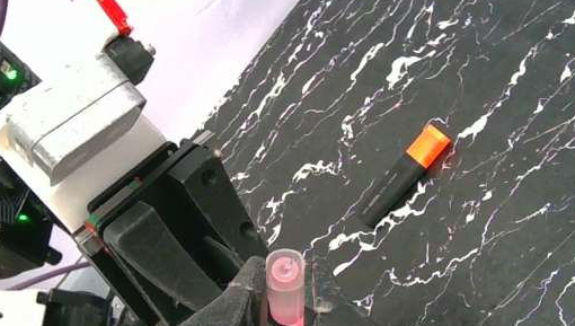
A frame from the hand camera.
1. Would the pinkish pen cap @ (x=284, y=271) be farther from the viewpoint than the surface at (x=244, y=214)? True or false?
False.
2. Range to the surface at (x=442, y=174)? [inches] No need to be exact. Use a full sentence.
In camera coordinates, the surface at (x=442, y=174) has a depth of 17 inches.
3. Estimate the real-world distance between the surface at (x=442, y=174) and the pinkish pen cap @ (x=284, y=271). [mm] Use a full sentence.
distance from the surface at (x=442, y=174) to the pinkish pen cap @ (x=284, y=271) is roughly 325 millimeters
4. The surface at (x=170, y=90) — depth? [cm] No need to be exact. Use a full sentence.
The distance from the camera to the surface at (x=170, y=90) is 73 centimeters.
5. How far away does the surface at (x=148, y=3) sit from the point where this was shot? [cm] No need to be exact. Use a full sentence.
The depth of the surface at (x=148, y=3) is 66 centimeters.
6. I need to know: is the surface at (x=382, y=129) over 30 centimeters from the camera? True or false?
True.
